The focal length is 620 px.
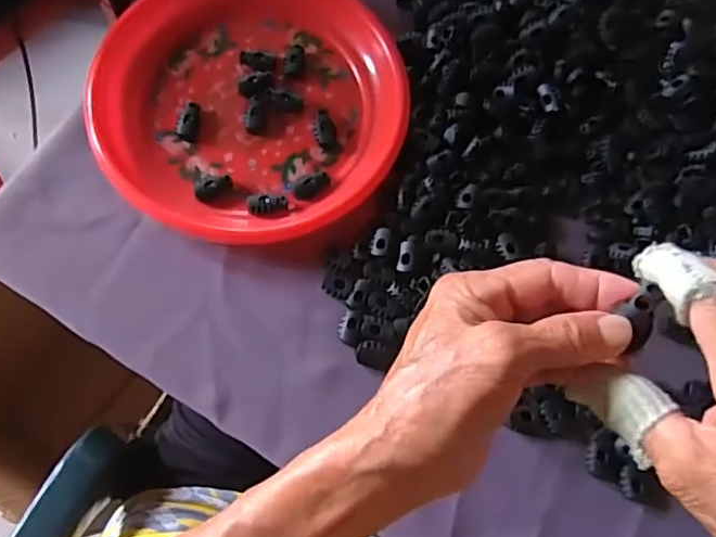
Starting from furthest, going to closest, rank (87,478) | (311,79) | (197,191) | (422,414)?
1. (311,79)
2. (197,191)
3. (87,478)
4. (422,414)

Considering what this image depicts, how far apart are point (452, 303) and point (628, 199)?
26.2cm

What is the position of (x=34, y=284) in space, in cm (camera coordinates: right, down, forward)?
(-22.4, 1.1, 41.5)

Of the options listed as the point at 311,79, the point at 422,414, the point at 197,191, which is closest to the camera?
the point at 422,414

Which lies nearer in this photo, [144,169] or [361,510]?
[361,510]

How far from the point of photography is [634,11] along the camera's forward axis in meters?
0.484

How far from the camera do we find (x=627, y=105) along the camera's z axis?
0.470m

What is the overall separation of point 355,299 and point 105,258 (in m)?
0.177

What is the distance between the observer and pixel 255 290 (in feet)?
1.426

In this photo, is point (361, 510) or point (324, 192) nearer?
point (361, 510)

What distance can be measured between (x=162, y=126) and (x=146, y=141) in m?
0.016

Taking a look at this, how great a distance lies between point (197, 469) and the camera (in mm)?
447

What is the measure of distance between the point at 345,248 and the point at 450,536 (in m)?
0.197

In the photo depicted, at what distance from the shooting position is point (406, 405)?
0.244m

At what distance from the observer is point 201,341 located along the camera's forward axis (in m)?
0.420

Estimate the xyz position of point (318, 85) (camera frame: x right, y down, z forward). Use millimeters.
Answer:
(-33, -145, 487)

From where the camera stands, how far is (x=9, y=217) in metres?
0.424

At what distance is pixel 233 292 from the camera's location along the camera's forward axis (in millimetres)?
433

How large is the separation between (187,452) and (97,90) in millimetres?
276

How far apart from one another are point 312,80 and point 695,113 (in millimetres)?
277

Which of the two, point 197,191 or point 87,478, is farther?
point 197,191

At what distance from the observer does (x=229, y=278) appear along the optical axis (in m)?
0.434

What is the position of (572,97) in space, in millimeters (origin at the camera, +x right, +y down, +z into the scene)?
(156, -127, 472)
